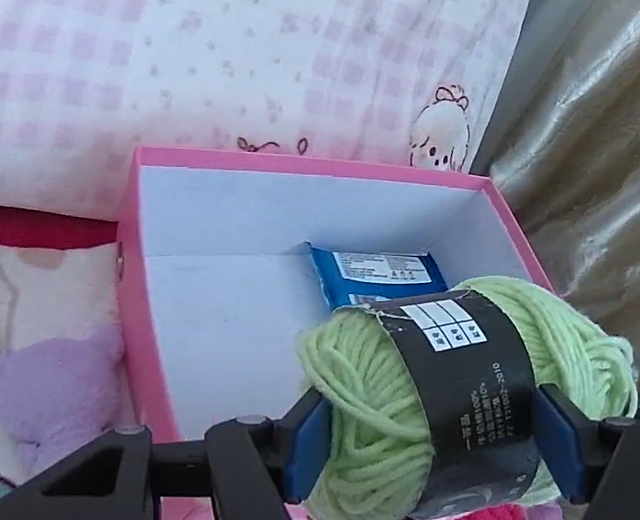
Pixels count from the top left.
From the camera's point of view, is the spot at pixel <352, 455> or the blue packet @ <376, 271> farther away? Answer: The blue packet @ <376, 271>
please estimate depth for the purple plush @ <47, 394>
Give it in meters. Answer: 0.281m
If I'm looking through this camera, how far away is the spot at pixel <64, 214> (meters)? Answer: 0.365m
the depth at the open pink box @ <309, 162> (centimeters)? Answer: 36.5cm
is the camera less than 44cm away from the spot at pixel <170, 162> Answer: Yes
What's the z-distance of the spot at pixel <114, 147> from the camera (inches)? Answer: 13.6in
